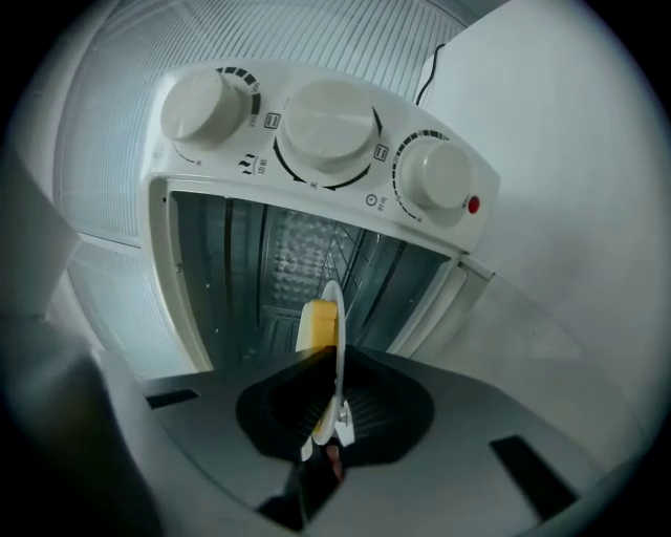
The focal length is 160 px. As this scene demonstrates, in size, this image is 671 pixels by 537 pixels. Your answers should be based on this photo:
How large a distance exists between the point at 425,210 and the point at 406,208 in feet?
0.05

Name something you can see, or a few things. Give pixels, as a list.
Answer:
- white round plate [339,314]

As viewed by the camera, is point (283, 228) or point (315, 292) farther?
point (315, 292)

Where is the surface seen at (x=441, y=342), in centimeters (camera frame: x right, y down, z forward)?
(10.2, 7.3, 13.0)

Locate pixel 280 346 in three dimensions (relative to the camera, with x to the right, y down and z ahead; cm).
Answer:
(-12.7, 17.7, 32.2)

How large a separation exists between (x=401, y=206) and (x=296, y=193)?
0.06m

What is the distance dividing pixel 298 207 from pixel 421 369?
104 millimetres

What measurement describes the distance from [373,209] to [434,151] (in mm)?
46

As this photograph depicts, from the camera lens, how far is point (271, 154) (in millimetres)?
62

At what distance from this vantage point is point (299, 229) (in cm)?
31.3

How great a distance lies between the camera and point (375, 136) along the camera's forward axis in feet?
0.21

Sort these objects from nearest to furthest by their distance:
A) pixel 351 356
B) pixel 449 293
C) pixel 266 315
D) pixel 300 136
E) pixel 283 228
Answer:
pixel 300 136 < pixel 351 356 < pixel 449 293 < pixel 283 228 < pixel 266 315

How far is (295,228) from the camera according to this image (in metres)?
0.31

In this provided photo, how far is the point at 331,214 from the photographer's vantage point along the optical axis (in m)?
0.09

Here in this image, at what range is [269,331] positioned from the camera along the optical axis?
13.61 inches

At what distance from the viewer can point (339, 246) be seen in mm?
347

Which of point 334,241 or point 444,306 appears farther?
point 334,241

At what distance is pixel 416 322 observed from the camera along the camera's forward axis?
0.15 meters
